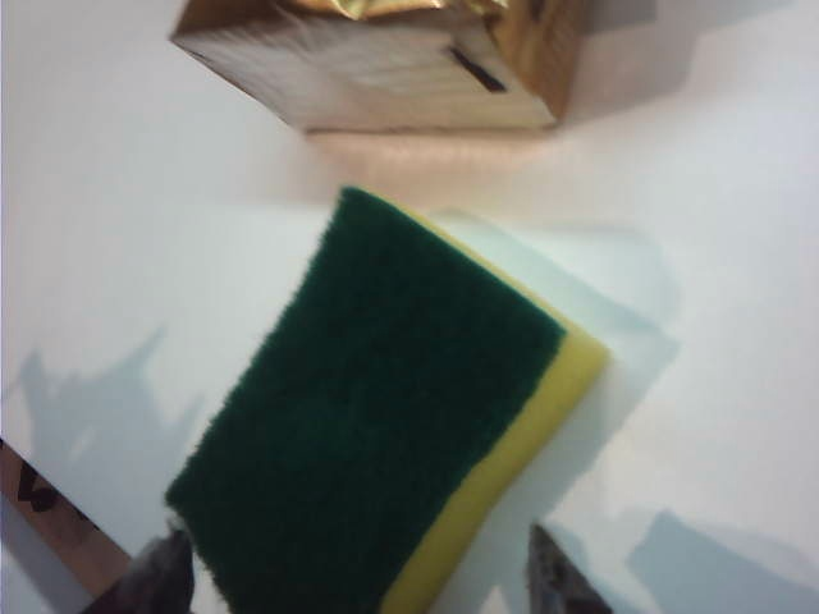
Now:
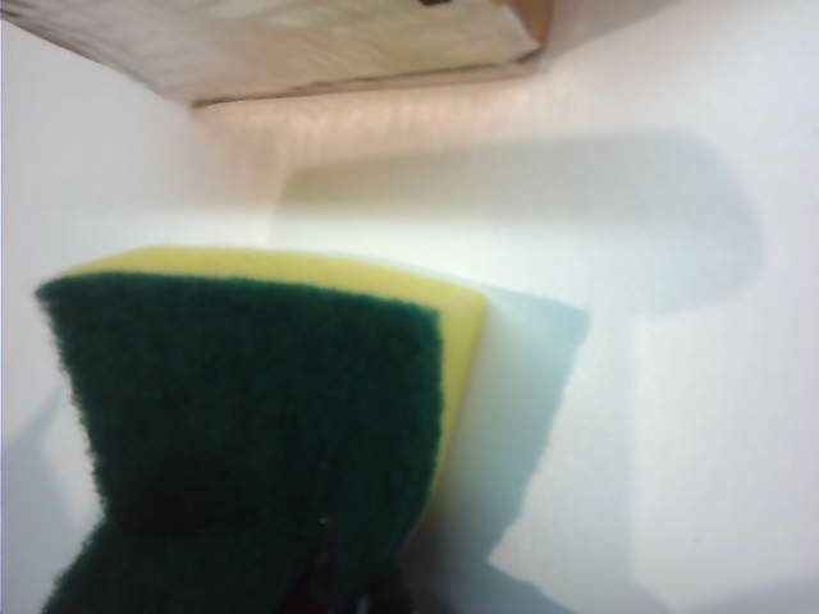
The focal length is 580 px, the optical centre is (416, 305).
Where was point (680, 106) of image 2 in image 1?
[639, 167]
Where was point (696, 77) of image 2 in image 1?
[650, 151]
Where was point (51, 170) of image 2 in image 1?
[181, 168]
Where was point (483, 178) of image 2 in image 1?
[512, 201]
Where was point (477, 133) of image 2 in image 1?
[512, 172]
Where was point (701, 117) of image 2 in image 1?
[650, 175]
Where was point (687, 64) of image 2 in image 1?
[646, 142]
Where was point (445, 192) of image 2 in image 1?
[486, 208]
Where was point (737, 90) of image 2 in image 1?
[673, 161]
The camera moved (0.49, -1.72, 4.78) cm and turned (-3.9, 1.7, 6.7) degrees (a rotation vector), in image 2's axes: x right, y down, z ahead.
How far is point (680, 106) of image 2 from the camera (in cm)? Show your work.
Same point in image 1: (639, 167)
Lens distortion: small
Without the rotation = (639, 167) rotated by (3.9, -1.7, -6.7) degrees = (604, 102)
Shift in x = 604 - 680 = -76 px
Pixels from centre = 604 - 416 = 188 px
Depth = (focal length · move right - pixels from centre · move ahead) / shift = (580 · 0.49 - 188 · 4.78) / (-76) = (284.2 - 898.64) / (-76) = -614.44 / (-76) = 8.1 cm
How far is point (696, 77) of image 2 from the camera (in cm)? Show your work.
Same point in image 1: (650, 151)
Lens distortion: small
Without the rotation = (650, 151) rotated by (3.9, -1.7, -6.7) degrees = (613, 84)
Shift in x = 613 - 696 = -83 px
Pixels from centre = 613 - 416 = 197 px
Depth = (focal length · move right - pixels from centre · move ahead) / shift = (580 · 0.49 - 197 · 4.78) / (-83) = (284.2 - 941.66) / (-83) = -657.46 / (-83) = 7.9 cm
